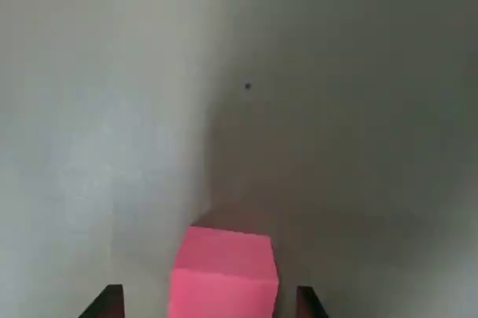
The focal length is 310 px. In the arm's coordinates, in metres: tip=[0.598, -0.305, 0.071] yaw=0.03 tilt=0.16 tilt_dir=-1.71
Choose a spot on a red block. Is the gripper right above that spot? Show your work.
Red block: at (223, 276)
Where the gripper would land: (213, 278)
Offset right in the picture ~ 0.005 m
Offset up in the picture ~ 0.001 m
Picture right, in the arm's axes = (cos(yaw), sin(yaw)) = (cos(0.03), sin(0.03)) = (1.000, 0.030)
Picture up, in the arm's axes = (-sin(yaw), cos(yaw)) = (-0.030, 1.000)
Move = offset right * picture right + offset up * picture up = 0.005 * (1.000, 0.030) + 0.001 * (-0.030, 1.000) = (0.005, 0.001) m
Target = tip + move = (0.598, -0.305) + (0.005, 0.001) = (0.603, -0.304) m
Length of the move = sqrt(0.005**2 + 0.001**2) = 0.005 m
Lined up (within 0.02 m)? 0.005 < 0.02, so yes
